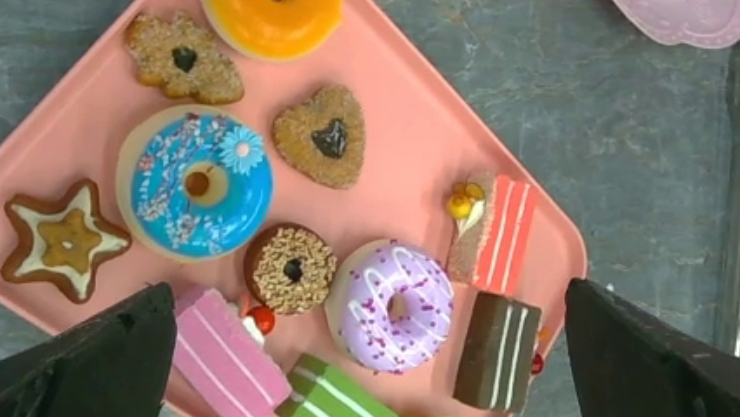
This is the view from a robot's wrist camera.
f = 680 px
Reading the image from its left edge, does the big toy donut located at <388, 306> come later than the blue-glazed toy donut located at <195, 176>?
yes
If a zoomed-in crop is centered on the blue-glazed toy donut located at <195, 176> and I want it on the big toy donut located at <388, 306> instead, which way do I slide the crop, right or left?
right
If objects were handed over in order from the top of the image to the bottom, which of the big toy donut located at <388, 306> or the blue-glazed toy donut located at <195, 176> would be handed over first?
the blue-glazed toy donut
